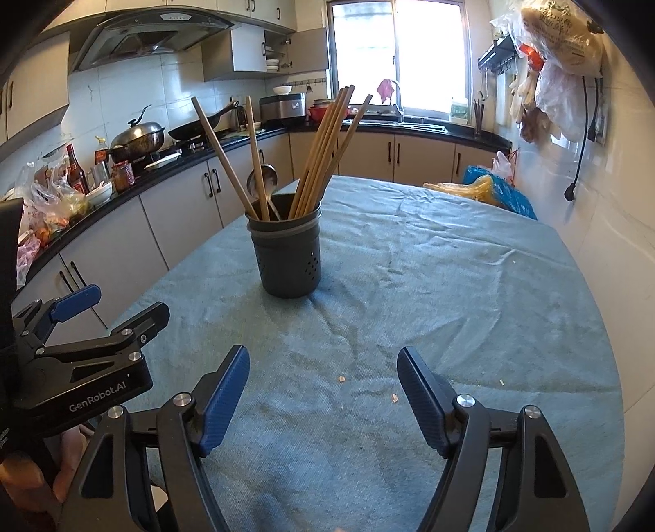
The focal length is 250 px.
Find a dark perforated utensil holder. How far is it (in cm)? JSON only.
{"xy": [287, 246], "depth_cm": 24.7}
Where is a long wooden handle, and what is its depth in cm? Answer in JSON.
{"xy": [258, 170], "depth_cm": 24.2}
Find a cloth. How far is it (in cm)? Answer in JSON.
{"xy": [483, 287], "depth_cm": 29.1}
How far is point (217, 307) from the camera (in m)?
0.285
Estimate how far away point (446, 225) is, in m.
0.414
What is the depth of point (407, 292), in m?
0.292
